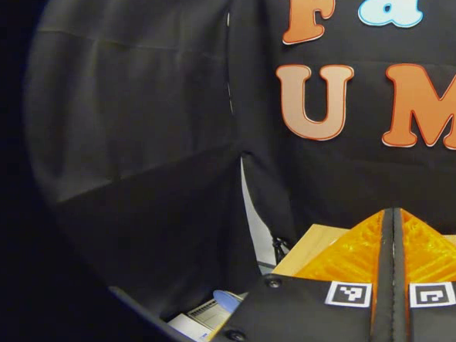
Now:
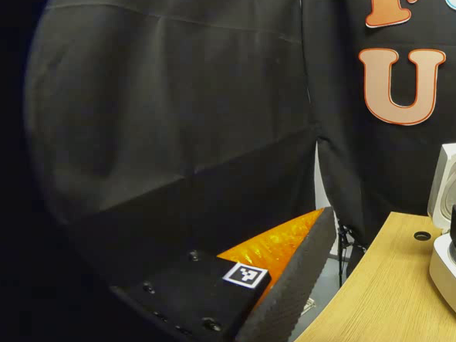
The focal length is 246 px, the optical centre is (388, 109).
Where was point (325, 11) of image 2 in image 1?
[249, 27]
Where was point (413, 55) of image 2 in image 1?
[323, 71]
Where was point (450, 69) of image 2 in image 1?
[359, 84]
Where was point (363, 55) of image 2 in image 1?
[280, 71]
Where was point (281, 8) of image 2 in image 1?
[207, 26]
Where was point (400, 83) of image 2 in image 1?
[313, 99]
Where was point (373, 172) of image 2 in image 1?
[294, 186]
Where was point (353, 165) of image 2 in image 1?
[277, 179]
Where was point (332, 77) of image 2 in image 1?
[252, 93]
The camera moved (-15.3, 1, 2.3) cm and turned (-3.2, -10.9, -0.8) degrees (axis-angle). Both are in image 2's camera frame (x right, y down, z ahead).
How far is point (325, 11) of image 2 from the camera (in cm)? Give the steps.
Match in image 1: (249, 27)
Lens distortion: too large to triangulate
Estimated depth ≈ 93.5 cm
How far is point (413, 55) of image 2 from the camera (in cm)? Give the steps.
Match in image 1: (323, 71)
Lens distortion: too large to triangulate
Estimated depth ≈ 84.6 cm
